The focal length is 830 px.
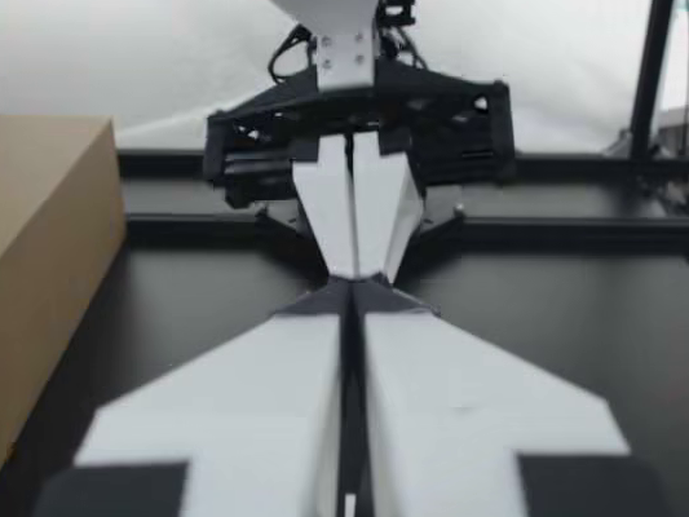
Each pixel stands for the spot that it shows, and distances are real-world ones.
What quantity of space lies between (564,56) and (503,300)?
387mm

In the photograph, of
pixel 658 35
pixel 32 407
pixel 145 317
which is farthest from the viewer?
pixel 658 35

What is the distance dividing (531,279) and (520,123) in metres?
0.338

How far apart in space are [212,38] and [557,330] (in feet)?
1.781

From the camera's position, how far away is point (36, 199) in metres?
0.583

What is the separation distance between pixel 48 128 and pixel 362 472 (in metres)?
0.406

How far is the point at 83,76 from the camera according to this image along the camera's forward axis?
3.094 feet

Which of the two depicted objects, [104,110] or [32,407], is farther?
[104,110]

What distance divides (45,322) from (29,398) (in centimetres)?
5.6

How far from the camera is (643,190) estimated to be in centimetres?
87.6

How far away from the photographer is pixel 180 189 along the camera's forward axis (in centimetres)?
88.9

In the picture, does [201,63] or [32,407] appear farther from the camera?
[201,63]

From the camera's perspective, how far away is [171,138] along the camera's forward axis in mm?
1006

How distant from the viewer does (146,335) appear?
65.2cm

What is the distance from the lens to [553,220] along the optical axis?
2.574 ft

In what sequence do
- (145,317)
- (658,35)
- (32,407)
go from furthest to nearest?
(658,35) → (145,317) → (32,407)

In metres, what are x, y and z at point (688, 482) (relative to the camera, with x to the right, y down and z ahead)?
(0.213, 0.139, 0.506)

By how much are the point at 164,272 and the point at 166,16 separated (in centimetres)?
34.6

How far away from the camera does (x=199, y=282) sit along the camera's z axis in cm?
72.2

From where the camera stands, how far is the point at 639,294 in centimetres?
69.8

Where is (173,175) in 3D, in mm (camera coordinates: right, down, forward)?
(-189, -93, 921)

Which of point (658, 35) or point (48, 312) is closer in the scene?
point (48, 312)

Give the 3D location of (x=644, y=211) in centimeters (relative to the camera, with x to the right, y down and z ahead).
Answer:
(30.4, -4.8, 83.0)
